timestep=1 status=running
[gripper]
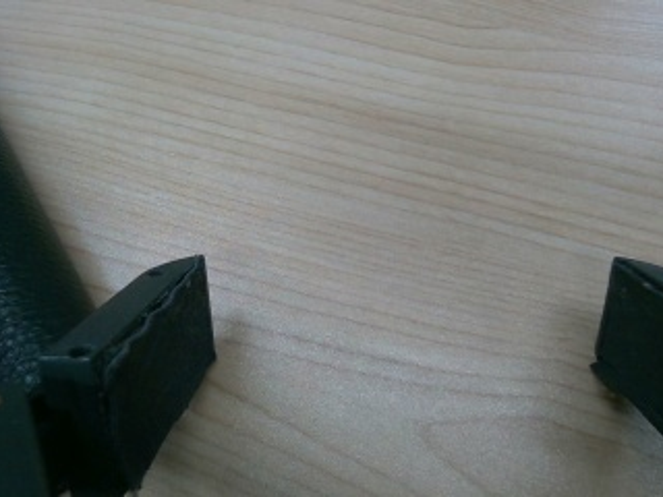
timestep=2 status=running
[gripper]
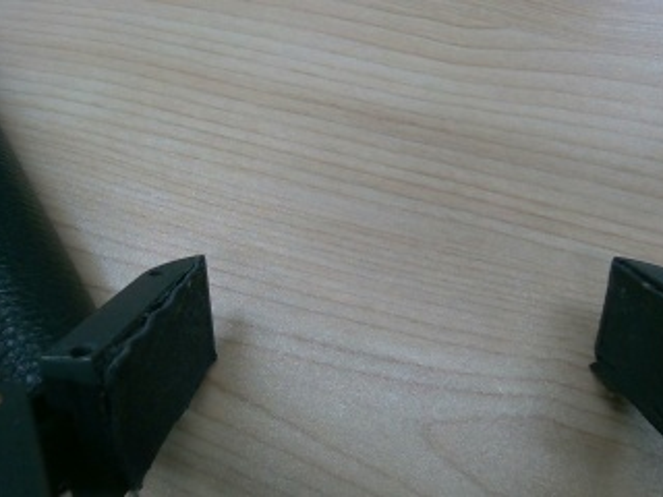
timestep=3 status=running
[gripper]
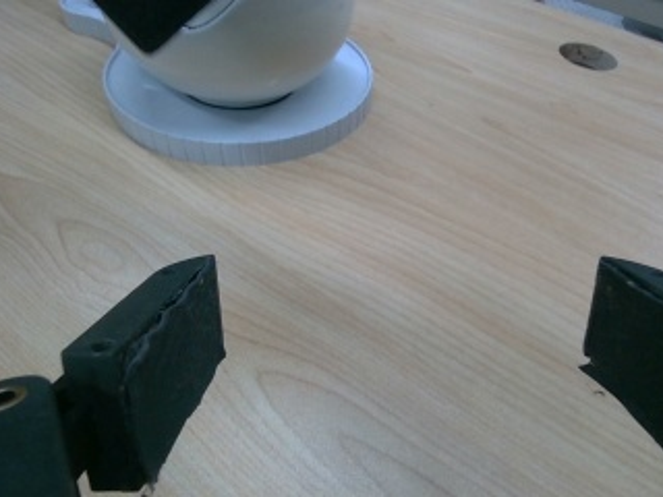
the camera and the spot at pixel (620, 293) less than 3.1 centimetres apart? Nope
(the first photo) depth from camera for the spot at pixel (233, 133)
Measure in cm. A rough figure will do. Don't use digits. Thirteen centimetres
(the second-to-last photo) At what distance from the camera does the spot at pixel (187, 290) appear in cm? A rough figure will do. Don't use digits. Eight centimetres
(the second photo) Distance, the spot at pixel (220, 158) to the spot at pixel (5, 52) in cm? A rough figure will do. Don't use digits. Nine centimetres
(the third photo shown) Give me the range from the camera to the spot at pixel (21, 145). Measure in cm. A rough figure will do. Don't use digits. Twenty-six centimetres
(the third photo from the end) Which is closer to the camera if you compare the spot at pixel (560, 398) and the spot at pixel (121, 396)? The spot at pixel (121, 396)
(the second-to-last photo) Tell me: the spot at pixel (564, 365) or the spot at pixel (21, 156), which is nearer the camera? The spot at pixel (564, 365)
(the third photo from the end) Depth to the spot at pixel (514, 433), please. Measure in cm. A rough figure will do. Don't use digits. Nine centimetres
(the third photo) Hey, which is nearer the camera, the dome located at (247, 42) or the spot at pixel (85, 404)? The spot at pixel (85, 404)
